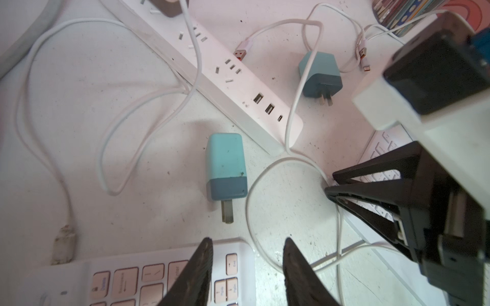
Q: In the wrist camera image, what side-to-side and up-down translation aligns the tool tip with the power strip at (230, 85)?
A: 0.014 m left / 0.067 m up
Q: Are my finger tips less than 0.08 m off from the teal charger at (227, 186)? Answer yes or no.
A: yes
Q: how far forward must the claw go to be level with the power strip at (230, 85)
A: around 0.101 m
